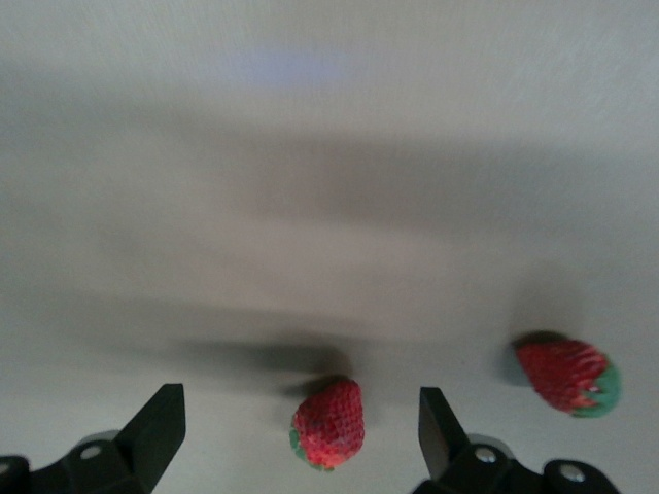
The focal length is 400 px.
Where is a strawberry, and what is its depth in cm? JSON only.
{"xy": [327, 421], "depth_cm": 16.5}
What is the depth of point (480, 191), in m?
0.152
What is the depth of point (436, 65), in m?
0.135
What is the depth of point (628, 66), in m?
0.136
